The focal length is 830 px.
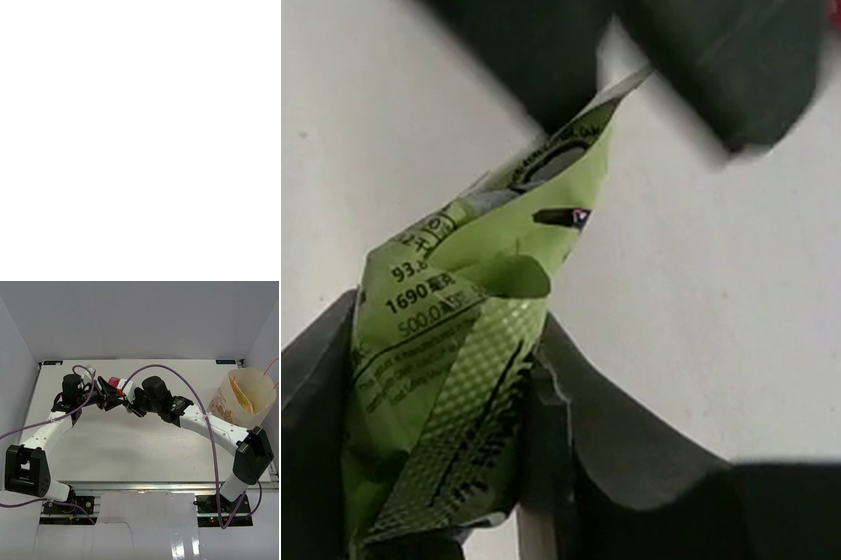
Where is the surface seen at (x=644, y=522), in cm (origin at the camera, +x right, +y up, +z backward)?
(0.4, -1.3, -4.5)

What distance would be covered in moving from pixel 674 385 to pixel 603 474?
0.32 metres

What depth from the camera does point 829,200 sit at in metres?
0.43

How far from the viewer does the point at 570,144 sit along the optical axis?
0.422 feet

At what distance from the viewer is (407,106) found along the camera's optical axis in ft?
1.16

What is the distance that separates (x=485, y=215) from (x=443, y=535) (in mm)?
51

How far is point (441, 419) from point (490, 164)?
10.23 inches

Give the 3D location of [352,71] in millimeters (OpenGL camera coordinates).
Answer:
(-90, 90, -347)

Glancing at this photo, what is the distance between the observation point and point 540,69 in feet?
0.43

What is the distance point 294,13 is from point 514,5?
24.8cm

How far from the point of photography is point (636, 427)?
0.294ft

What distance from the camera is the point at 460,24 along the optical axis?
124 millimetres

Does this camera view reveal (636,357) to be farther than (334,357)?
Yes

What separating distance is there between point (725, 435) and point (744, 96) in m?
0.33

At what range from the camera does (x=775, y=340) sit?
16.11 inches

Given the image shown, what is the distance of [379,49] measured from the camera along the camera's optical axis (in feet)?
1.15

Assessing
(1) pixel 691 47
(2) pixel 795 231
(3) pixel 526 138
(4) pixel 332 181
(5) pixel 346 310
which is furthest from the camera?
(2) pixel 795 231

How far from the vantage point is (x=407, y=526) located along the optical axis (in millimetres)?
124

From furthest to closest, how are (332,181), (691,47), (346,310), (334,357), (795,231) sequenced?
1. (795,231)
2. (332,181)
3. (346,310)
4. (334,357)
5. (691,47)

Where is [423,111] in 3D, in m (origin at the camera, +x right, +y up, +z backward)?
(-0.060, 0.074, -0.357)

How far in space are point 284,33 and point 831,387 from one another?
303mm

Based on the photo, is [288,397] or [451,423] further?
[451,423]

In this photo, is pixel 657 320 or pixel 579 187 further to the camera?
pixel 657 320
